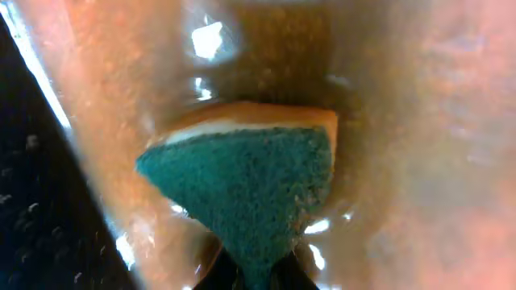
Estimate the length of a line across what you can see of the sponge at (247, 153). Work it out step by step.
Real size ≈ 4.4 cm
Edge pixels: (206, 109), (308, 218)
Size in pixels = √((308 - 206)² + (218 - 109)²) = 149 px
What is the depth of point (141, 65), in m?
0.081
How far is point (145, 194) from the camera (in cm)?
9.8
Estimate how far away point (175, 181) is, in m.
0.069
